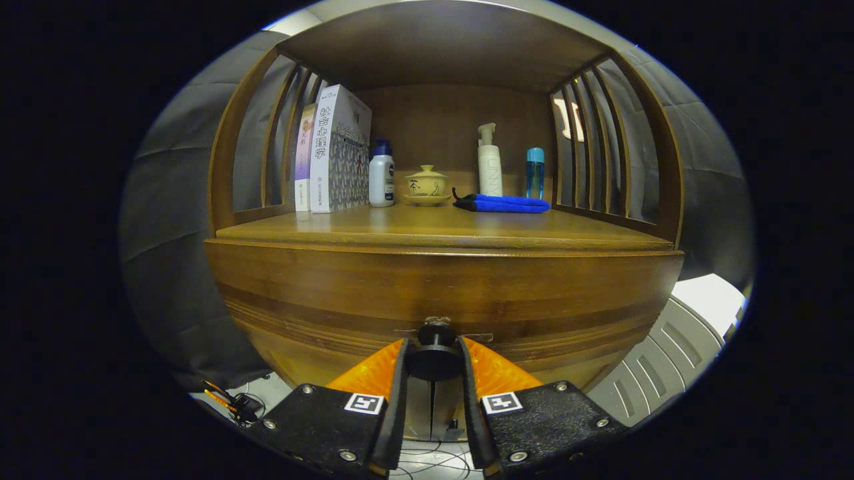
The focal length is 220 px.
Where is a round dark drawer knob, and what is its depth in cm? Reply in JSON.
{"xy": [434, 361], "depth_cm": 11.4}
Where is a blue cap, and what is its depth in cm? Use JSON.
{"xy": [383, 149], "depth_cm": 33.3}
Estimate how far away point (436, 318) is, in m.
0.156
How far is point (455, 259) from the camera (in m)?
0.144
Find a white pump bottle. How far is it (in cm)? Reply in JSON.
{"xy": [489, 163], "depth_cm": 37.2}
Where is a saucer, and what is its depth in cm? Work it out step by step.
Pixel: (428, 201)
Opposite edges: (408, 200), (446, 200)
Apparent span = 446 − 408 = 38 px
Actual span ≈ 6.6 cm
Distance from the camera = focal length × actual span ÷ apparent span = 220 × 6.6 ÷ 38 = 38.2 cm
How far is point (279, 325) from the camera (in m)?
0.175
